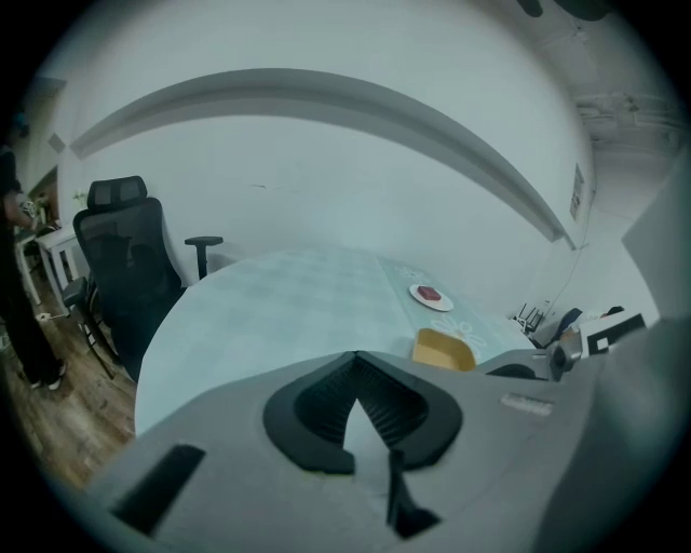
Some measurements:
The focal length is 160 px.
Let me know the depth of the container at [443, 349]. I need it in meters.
Roughly 0.276 m.
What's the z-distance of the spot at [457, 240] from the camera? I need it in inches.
Approximately 36.0 in.
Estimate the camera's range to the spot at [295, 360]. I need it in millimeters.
About 225 mm from the camera.
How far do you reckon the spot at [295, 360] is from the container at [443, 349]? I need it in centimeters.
Just about 27.0 cm.
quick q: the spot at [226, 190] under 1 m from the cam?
yes
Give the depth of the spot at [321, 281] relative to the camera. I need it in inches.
I'd say 18.2 in.
